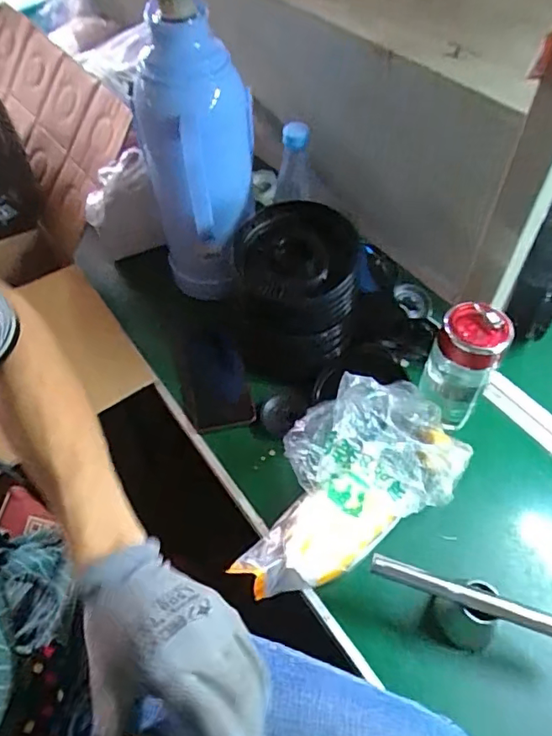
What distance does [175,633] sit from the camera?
1.083 ft

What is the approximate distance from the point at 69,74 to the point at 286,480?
2.079ft

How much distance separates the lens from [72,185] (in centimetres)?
75.0

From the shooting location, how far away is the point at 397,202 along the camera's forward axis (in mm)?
825

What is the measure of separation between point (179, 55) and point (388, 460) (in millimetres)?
474

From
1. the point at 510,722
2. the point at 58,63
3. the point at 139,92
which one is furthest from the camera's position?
the point at 58,63

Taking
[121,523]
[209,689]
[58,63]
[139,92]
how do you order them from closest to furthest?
1. [209,689]
2. [121,523]
3. [139,92]
4. [58,63]

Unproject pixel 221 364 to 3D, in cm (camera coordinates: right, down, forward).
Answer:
(-7.7, -0.6, 74.7)

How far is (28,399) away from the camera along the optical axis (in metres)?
0.398

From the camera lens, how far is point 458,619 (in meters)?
0.505

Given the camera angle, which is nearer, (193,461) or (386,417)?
(386,417)

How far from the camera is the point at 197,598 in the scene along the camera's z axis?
35.9cm

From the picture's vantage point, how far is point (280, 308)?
2.012ft

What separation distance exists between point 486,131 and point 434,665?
580 millimetres

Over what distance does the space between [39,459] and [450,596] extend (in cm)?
37.5

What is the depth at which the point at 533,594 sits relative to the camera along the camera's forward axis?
544 millimetres

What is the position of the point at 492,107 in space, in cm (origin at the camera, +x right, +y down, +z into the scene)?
(23.5, -28.3, 57.0)

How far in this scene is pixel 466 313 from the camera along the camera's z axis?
21.55 inches

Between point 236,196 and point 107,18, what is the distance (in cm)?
69.2

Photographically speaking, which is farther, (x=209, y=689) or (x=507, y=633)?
(x=507, y=633)

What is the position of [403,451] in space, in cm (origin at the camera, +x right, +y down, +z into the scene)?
(12.8, 8.3, 53.1)

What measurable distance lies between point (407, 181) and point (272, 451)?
1.459 ft

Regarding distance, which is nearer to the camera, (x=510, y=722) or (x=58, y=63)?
(x=510, y=722)
